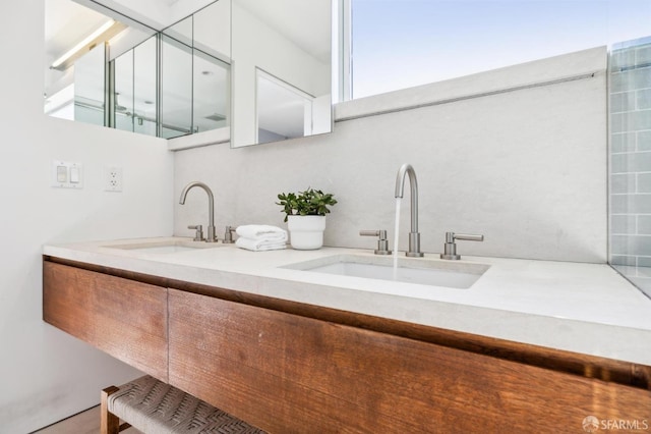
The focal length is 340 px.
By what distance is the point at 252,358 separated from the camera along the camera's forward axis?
69 cm

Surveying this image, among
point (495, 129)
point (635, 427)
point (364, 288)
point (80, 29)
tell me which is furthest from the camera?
point (80, 29)

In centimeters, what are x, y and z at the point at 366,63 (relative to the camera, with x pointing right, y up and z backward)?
(17, 62, -137)

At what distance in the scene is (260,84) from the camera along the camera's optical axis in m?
1.51

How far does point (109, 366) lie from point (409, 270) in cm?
153

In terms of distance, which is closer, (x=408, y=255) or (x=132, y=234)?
(x=408, y=255)

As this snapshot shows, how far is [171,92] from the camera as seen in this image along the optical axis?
1930 mm

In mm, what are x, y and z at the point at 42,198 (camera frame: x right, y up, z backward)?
(-1173, 78, -1400)

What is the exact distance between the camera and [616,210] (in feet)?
2.76

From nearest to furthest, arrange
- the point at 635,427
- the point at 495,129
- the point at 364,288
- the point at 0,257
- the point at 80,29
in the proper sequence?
1. the point at 635,427
2. the point at 364,288
3. the point at 495,129
4. the point at 0,257
5. the point at 80,29

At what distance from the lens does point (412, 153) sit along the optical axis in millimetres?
1158

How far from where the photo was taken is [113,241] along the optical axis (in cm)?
155

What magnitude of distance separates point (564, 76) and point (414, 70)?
1.64 ft

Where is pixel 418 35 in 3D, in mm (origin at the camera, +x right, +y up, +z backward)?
(351, 684, -1274)

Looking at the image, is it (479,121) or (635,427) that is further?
(479,121)

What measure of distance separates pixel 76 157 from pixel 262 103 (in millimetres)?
866

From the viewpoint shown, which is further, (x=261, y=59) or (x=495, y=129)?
(x=261, y=59)

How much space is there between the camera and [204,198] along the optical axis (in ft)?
5.84

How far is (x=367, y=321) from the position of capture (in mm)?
566

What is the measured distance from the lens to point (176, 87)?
1917mm

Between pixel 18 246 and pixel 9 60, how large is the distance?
73 centimetres

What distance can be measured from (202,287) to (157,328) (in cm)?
21

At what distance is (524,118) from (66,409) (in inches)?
82.0
